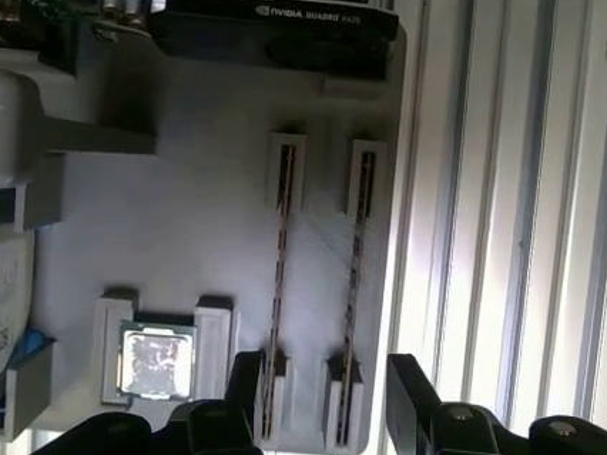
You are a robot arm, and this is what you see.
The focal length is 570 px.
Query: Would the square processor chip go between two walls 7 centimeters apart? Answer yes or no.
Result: Yes
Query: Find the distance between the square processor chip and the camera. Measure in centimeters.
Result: The depth is 26.7 centimeters.
